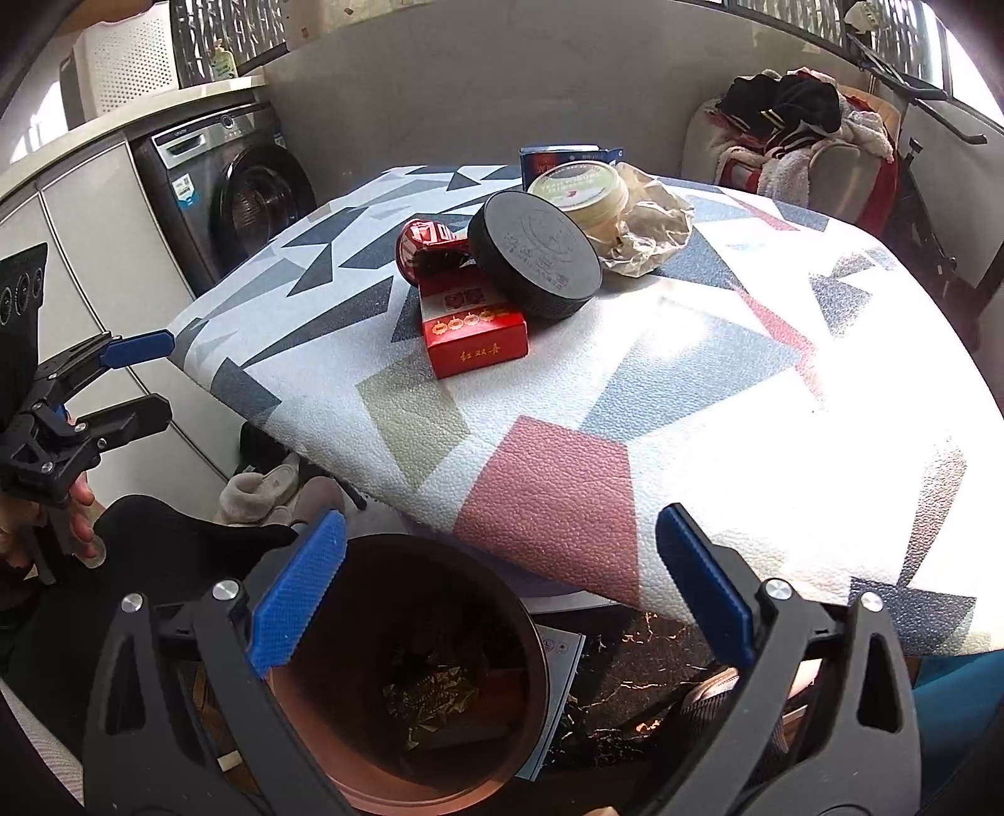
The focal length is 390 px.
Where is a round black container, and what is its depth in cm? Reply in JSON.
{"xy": [534, 253], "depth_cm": 21.4}
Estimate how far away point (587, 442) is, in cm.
17.6
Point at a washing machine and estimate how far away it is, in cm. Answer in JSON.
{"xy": [224, 185], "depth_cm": 64.3}
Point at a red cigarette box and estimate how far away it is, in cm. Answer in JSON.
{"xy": [472, 329], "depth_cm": 20.7}
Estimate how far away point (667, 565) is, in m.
0.099
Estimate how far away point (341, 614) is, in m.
0.341
